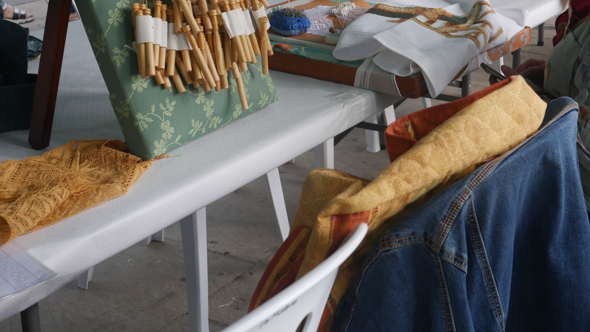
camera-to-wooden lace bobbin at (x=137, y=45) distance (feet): 5.4
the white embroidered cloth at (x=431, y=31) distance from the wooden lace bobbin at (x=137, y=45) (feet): 2.2
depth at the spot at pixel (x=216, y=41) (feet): 5.6
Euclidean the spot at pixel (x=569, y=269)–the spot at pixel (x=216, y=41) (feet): 2.2
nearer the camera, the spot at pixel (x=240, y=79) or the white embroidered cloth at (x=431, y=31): spot at pixel (x=240, y=79)
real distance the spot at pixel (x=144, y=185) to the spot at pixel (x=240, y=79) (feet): 0.8
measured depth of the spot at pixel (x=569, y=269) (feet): 5.0
